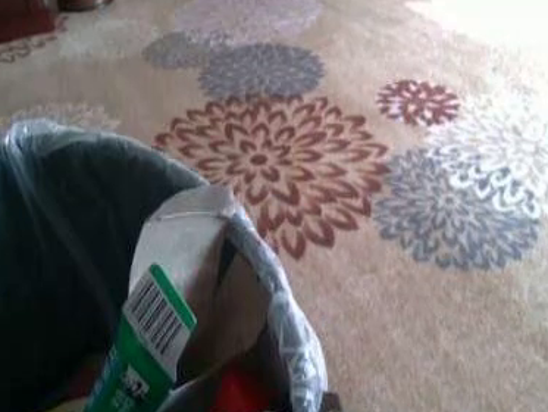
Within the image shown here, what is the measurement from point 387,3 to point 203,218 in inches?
69.40

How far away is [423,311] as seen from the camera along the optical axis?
747 millimetres

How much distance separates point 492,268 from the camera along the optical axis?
803mm

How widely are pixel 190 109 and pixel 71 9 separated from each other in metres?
0.938

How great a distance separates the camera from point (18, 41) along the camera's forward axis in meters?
1.707

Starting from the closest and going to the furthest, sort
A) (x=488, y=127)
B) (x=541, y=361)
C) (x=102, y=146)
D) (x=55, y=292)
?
1. (x=102, y=146)
2. (x=55, y=292)
3. (x=541, y=361)
4. (x=488, y=127)

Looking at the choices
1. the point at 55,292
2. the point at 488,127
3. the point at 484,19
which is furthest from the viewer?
the point at 484,19

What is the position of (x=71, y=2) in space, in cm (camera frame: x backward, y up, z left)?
(-189.3, 58.7, 78.3)

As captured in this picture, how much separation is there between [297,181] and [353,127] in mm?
231

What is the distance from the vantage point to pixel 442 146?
3.565ft

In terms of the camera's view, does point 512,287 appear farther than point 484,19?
No

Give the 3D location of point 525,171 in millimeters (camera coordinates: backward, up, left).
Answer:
(-1000, 53, -523)

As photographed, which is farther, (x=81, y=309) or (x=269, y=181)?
(x=269, y=181)

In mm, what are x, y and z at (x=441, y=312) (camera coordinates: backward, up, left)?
(-742, -125, -262)

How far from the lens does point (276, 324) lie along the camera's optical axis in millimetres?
181

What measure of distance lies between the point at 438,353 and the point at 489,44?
1046 millimetres

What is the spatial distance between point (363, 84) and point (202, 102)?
44.0cm

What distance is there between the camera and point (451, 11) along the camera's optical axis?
5.588 feet

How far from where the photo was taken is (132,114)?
4.188ft

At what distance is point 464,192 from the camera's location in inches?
37.85

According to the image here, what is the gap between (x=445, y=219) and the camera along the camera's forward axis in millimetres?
903

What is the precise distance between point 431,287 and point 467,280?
0.209 feet

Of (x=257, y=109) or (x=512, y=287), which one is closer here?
(x=512, y=287)
